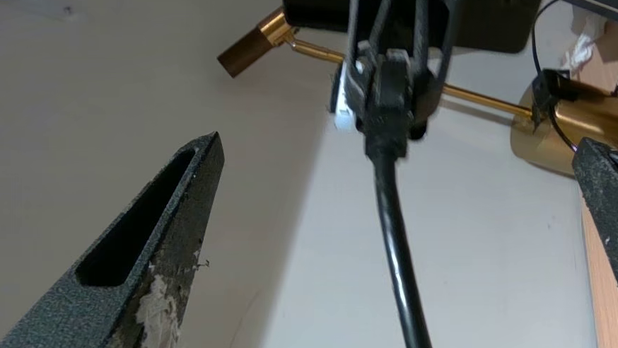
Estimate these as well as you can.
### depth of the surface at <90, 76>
57.1 cm

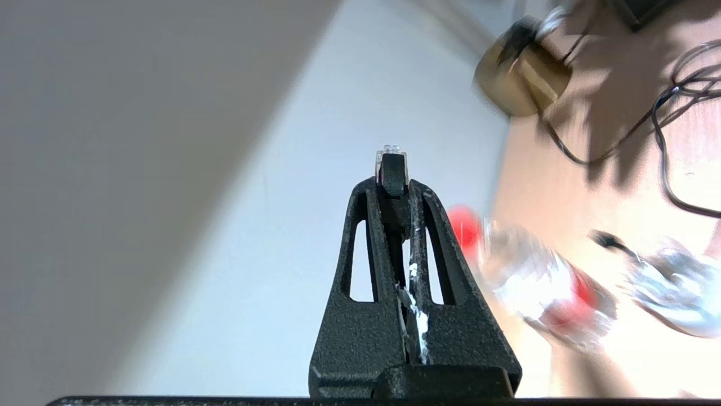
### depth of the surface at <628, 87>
49.6 cm

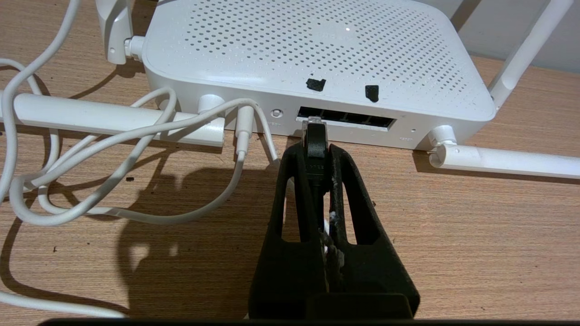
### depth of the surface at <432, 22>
20.9 cm

